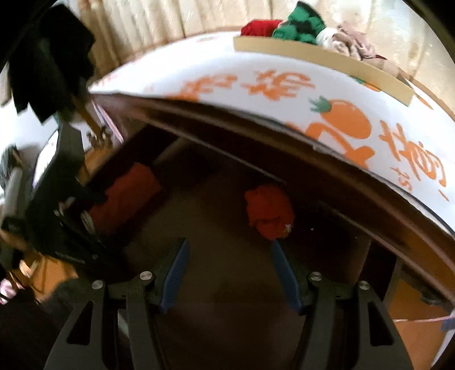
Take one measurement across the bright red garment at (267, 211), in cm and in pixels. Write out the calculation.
Actual size ≈ 5.4 cm
Edge pixels: (248, 216), (291, 207)
Size in the image = √((291 − 248)² + (216 − 207)²) = 44 px
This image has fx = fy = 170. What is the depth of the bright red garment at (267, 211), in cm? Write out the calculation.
Depth = focal length × actual size / size in the image = 170 × 5.4 / 44 = 20.9 cm
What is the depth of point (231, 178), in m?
0.246
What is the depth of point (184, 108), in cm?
12.1
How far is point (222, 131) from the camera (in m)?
0.116
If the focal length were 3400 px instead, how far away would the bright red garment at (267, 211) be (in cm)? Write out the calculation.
Depth = focal length × actual size / size in the image = 3400 × 5.4 / 44 = 417.3 cm
